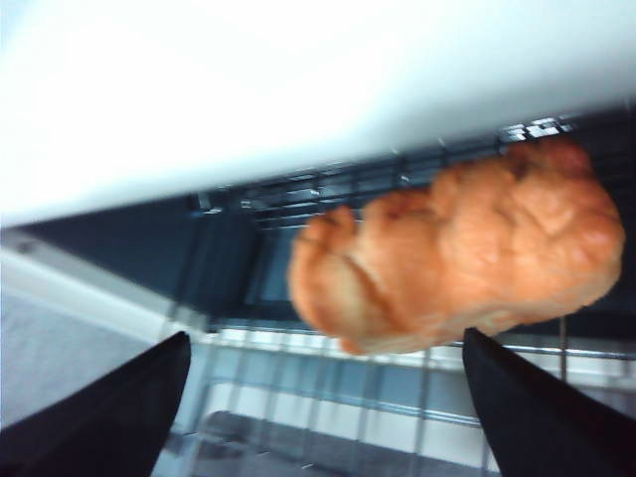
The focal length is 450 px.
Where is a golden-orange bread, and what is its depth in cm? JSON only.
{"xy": [511, 240], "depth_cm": 12.6}
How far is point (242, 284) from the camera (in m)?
0.308
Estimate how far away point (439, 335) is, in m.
0.152
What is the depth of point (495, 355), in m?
0.104
